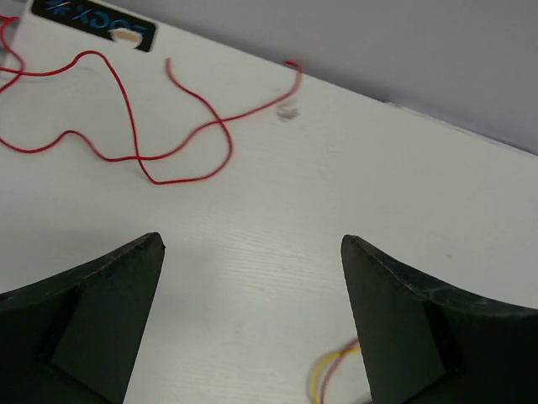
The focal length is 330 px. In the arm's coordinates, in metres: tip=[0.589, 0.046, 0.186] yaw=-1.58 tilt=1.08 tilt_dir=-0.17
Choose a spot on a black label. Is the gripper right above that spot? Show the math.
Black label: pixel (90, 17)
Going straight down, the gripper lands at: (208, 253)
Error right in the picture ≈ -0.118 m
Error up in the picture ≈ 0.219 m
Picture right, in the arm's axes = (cos(yaw), sin(yaw)) = (cos(-1.58), sin(-1.58)) = (-0.009, -1.000)
Picture up, in the arm's axes = (-sin(yaw), cos(yaw)) = (1.000, -0.009)
Move = error right · picture right + error up · picture up = -0.118 · (-0.009, -1.000) + 0.219 · (1.000, -0.009) = (0.220, 0.116) m
New position = tip + move = (0.589, 0.046) + (0.220, 0.116) = (0.809, 0.162) m
Length of the move = √(0.220² + 0.116²) = 0.249 m
Lined up (within 0.02 m)? 0.249 ≥ 0.02, so no
